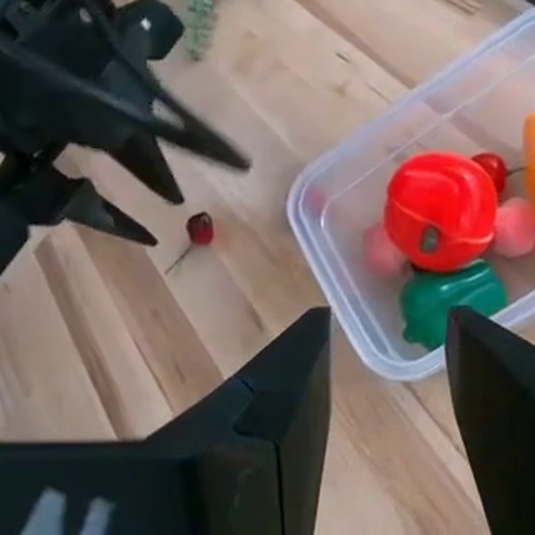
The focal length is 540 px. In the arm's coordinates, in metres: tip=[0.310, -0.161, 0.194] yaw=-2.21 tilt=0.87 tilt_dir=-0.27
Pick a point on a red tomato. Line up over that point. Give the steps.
Red tomato: at (442, 209)
Spot straight below the gripper: (518, 423)
Offset right in the image ≈ -0.016 m
Offset up in the image ≈ 0.092 m
Image right, in the arm's axes = (cos(yaw), sin(yaw)) = (cos(-2.21), sin(-2.21)) = (-0.597, -0.803)
Image up, in the arm's axes = (-sin(yaw), cos(yaw)) = (0.803, -0.597)
Move = offset right × image right + offset up × image up = -0.016 × (-0.597, -0.803) + 0.092 × (0.803, -0.597) = (0.083, -0.042) m
Target = tip + move = (0.310, -0.161) + (0.083, -0.042) = (0.393, -0.203) m
Length of the move = √(0.083² + (-0.042)²) = 0.093 m
Lined up to begin with (within 0.02 m)? 0.093 ≥ 0.02, so no
